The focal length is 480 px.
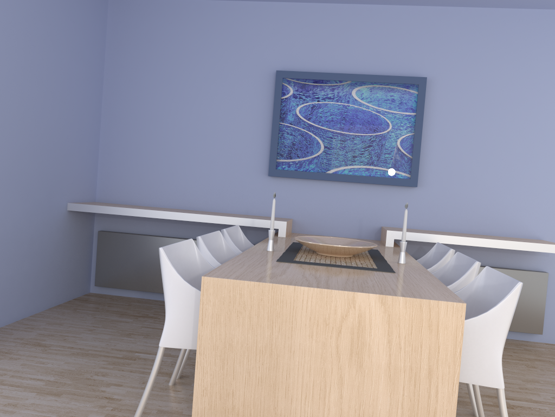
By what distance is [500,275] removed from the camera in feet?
7.30

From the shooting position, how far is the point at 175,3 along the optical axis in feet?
14.0

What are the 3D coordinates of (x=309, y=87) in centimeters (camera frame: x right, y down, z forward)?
(27, -103, 407)

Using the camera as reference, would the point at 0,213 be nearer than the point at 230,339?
No

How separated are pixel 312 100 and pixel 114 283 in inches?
94.0

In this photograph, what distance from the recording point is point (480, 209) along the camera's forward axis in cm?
398

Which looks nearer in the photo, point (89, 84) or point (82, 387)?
point (82, 387)

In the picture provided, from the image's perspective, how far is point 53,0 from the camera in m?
3.57

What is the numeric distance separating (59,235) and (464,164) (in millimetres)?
3365

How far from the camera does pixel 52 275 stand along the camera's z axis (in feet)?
12.6

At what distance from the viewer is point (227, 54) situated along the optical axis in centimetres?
422

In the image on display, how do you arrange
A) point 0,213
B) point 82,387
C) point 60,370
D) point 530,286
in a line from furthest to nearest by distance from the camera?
point 530,286
point 0,213
point 60,370
point 82,387

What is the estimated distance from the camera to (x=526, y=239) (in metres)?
3.89

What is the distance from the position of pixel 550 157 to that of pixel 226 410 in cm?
337

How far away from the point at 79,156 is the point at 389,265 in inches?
112

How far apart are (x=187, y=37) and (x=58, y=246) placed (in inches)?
82.8

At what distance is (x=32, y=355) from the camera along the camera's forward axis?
282 centimetres

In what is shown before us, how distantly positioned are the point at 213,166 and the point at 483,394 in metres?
2.72

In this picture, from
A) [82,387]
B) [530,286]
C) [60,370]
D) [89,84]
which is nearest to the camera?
[82,387]

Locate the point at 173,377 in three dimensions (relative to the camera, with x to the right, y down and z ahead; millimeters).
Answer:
(-554, 894, 2552)

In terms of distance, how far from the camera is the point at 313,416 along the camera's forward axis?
1849 mm

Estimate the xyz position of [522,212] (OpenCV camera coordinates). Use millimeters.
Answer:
(2008, 33, 3944)

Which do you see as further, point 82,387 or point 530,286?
point 530,286
